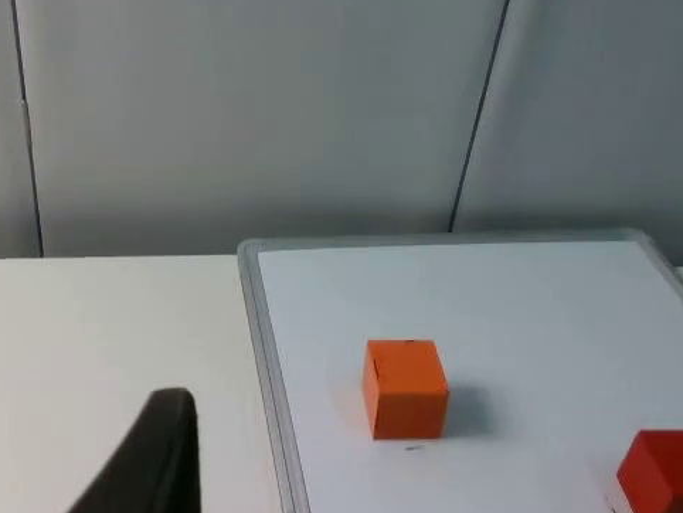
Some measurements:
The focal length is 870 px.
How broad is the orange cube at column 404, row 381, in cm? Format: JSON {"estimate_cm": 6}
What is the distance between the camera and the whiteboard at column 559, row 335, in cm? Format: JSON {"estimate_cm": 72}
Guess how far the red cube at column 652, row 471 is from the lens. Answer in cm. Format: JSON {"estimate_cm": 56}
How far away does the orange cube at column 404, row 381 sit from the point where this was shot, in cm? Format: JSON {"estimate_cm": 60}
